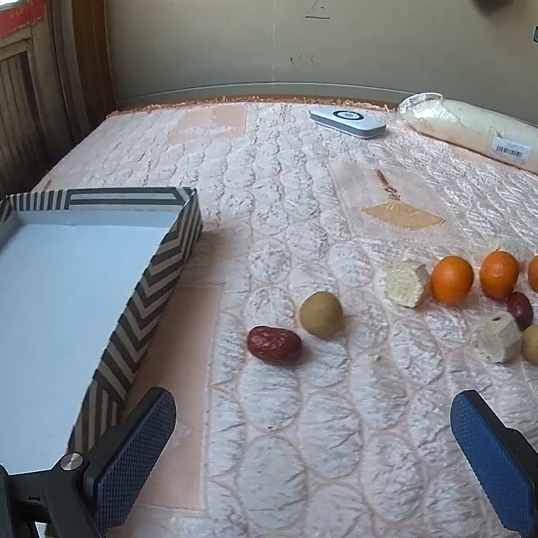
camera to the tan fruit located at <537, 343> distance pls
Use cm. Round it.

17 cm

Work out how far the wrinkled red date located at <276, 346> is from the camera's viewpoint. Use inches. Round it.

6 in

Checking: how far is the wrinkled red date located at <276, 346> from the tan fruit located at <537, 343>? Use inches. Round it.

6 in

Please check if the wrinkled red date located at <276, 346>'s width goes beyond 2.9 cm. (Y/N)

N

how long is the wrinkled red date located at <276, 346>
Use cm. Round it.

3 cm

